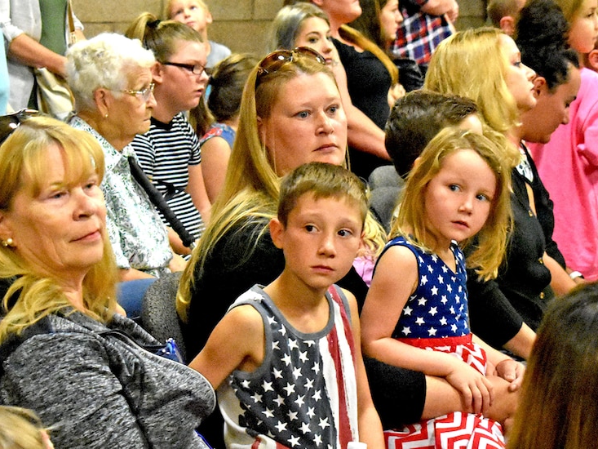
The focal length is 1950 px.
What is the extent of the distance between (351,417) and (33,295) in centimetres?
99

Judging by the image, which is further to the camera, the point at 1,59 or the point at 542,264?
the point at 1,59

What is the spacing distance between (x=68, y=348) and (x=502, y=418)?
1.69m

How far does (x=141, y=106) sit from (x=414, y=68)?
10.6ft

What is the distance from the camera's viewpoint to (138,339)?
3.96 m

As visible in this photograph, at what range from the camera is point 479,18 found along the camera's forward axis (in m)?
14.6

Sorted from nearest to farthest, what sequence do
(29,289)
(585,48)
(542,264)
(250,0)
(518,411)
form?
(518,411)
(29,289)
(542,264)
(585,48)
(250,0)

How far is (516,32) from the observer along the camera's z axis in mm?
7891

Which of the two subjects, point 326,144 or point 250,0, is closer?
point 326,144

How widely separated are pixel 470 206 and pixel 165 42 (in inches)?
146

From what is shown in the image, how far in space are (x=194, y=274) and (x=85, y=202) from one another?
811 millimetres

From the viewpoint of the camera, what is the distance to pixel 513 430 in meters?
3.00

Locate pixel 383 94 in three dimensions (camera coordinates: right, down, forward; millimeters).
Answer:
(393, -609, 9100)

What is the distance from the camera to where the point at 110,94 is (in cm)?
680

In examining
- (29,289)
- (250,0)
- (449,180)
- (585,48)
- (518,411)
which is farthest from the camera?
(250,0)

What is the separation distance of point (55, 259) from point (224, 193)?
118cm

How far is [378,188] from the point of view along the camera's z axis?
6222 millimetres

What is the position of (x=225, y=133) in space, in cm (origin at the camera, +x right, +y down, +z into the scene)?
(-32, -40, 848)

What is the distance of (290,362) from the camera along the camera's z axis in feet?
13.5

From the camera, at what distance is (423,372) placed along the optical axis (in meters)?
4.69

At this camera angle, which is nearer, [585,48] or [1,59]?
[1,59]

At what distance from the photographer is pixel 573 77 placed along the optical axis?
7343mm

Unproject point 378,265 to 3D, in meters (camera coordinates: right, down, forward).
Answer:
(0.19, 0.10, 4.74)
